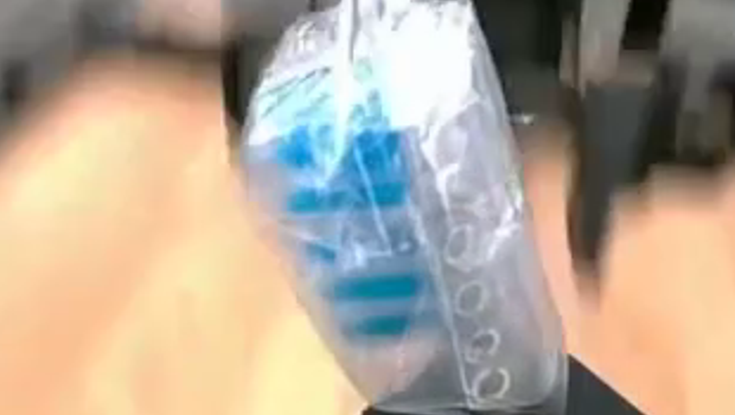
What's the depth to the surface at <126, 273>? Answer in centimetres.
47.7
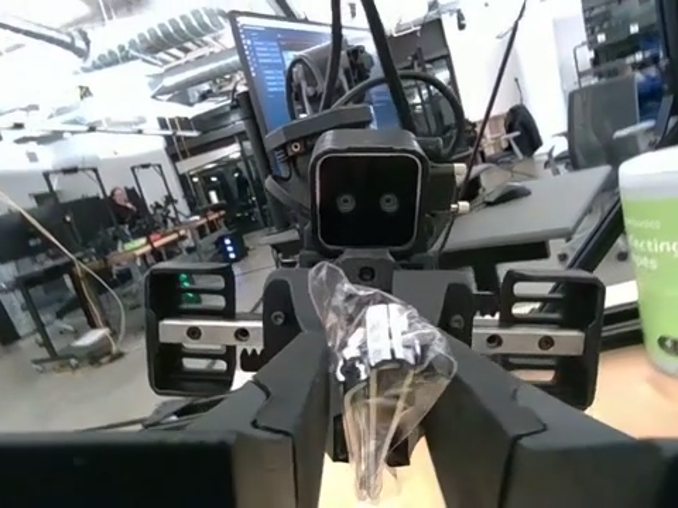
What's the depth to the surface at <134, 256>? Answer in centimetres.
468.0
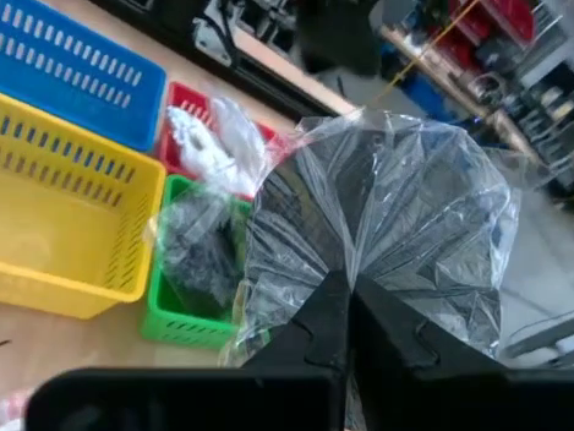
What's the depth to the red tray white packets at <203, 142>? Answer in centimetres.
31.4
